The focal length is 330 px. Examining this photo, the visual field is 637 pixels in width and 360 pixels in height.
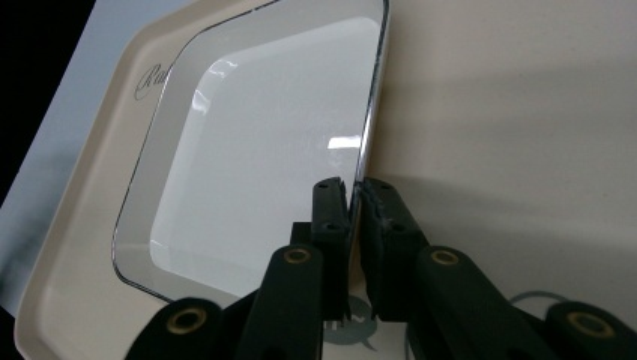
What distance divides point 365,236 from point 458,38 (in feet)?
0.287

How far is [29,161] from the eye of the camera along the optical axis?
406 mm

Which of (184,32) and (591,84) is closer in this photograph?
(591,84)

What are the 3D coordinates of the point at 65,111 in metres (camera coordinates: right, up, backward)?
(-0.303, 0.082, -0.388)

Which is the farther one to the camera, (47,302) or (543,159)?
(47,302)

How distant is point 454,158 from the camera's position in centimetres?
11.1

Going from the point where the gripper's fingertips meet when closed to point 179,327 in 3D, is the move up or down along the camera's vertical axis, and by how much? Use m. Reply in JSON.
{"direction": "down", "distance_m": 0.017}

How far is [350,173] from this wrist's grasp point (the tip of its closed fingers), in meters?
0.022

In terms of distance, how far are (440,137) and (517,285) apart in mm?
53

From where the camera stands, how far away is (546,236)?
3.54 inches

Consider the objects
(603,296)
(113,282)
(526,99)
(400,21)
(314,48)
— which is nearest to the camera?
(603,296)

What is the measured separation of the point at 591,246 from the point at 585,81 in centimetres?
4.9

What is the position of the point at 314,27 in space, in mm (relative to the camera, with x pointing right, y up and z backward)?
(-2, 80, -171)

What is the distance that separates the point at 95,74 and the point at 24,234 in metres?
0.188

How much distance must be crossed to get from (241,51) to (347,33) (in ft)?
0.258

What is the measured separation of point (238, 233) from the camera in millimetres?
160

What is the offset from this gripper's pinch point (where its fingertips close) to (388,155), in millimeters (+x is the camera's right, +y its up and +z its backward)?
(18, 16, -13)

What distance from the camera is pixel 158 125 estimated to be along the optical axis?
0.207 metres

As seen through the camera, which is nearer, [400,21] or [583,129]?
[583,129]

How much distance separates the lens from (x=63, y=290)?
0.821ft

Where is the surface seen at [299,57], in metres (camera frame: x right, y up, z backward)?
(-0.010, 0.064, -0.172)

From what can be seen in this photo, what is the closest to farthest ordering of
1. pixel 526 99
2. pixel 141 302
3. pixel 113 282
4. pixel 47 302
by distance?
pixel 526 99 < pixel 141 302 < pixel 113 282 < pixel 47 302

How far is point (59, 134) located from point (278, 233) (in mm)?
373

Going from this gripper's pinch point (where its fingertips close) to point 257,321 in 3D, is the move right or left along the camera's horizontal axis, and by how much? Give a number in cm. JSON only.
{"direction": "left", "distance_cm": 1.8}

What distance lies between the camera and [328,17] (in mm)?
163

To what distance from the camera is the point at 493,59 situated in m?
0.113

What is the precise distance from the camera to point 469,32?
122 mm
